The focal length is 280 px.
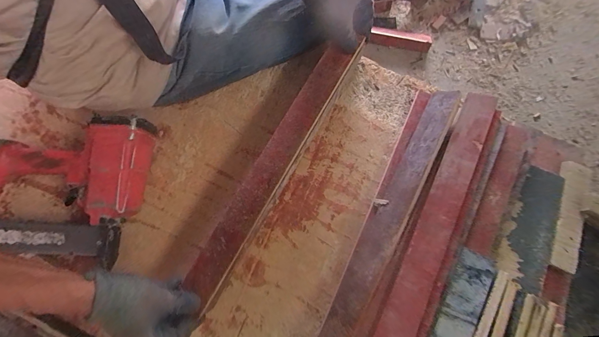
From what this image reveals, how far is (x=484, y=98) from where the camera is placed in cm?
47.9

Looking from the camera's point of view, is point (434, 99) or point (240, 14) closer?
point (240, 14)

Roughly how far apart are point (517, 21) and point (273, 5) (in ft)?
5.10

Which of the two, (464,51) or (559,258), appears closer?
(559,258)

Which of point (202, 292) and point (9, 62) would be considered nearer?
point (9, 62)

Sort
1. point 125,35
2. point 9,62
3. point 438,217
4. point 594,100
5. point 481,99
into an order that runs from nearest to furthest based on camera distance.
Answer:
point 9,62
point 125,35
point 438,217
point 481,99
point 594,100

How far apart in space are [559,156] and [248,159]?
0.60 metres

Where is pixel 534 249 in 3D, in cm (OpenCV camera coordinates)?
(39.2, 13.6, 46.3)

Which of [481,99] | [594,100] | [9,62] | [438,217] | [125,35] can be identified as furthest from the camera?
[594,100]

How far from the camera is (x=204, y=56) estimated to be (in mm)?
428

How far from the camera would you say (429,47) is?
131.3 centimetres

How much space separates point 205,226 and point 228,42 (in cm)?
29.9

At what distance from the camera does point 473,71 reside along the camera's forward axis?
4.260 feet

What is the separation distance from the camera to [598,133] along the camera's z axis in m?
1.23

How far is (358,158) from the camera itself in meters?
0.51

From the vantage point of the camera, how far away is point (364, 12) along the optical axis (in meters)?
0.46

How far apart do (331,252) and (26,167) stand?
0.51 metres

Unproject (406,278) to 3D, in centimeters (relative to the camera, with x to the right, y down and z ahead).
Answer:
(16.0, 16.3, 41.2)

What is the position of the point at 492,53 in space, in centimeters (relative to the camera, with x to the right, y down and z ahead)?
(93.6, -56.0, 134.7)

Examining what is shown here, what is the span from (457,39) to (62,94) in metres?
1.57

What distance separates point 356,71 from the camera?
21.57 inches

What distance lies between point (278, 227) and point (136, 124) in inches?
10.92

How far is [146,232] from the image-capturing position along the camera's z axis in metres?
0.47
